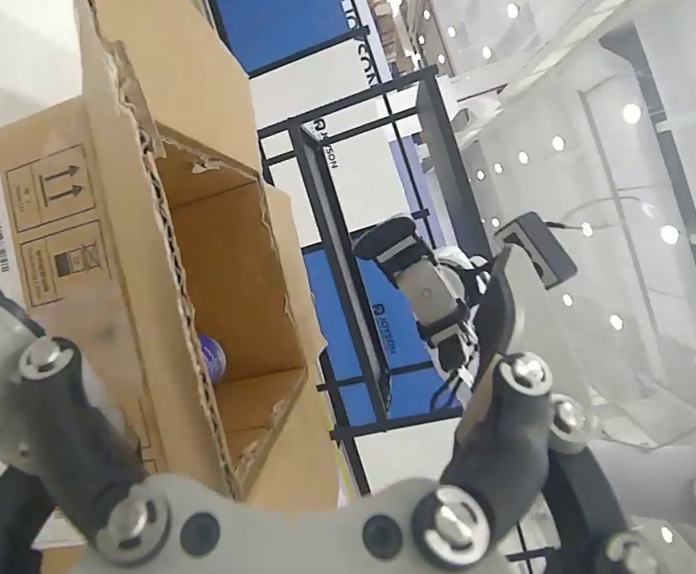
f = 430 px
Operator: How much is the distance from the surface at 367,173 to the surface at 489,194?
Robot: Around 4.36 meters, point to point.
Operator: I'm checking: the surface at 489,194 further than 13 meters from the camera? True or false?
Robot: false
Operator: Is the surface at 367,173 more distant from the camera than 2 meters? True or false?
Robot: true
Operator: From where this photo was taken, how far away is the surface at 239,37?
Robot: The depth is 3.05 meters.
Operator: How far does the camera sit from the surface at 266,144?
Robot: About 3.15 meters.
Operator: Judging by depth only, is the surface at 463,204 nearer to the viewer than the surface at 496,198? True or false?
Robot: true
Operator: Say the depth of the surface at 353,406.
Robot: About 3.26 meters.
